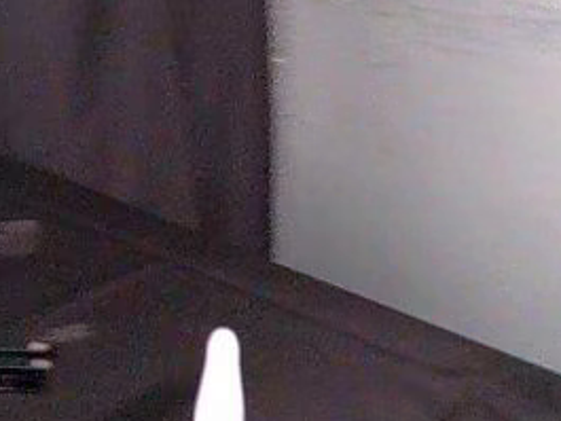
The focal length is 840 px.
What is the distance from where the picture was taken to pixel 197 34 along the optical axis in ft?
3.131

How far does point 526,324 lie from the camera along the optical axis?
923mm

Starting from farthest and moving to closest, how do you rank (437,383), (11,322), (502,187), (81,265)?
1. (502,187)
2. (81,265)
3. (11,322)
4. (437,383)

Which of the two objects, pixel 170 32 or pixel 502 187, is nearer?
pixel 502 187

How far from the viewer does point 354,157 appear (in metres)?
0.981

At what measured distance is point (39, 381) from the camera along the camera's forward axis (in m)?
0.376

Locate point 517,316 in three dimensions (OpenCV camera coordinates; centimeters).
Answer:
(24.4, 11.0, 92.5)

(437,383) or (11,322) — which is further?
(11,322)

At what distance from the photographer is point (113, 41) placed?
929 millimetres

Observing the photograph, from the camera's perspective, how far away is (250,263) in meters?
0.668

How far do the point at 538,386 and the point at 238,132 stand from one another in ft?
1.773

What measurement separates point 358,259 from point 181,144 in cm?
25.4

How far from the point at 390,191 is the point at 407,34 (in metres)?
0.180

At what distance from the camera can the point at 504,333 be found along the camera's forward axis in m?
0.941

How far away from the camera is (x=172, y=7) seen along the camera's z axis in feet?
3.090

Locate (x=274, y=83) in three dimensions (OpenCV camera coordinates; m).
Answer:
(-0.009, -0.154, 1.013)

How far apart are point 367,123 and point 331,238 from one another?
164 millimetres

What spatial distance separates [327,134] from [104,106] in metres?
0.262

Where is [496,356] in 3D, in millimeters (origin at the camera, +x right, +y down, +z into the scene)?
(135, 92, 560)

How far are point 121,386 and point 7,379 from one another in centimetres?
15.9

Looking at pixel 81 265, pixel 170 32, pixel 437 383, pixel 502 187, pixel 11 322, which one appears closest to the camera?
pixel 437 383

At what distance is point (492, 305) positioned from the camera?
3.083 feet
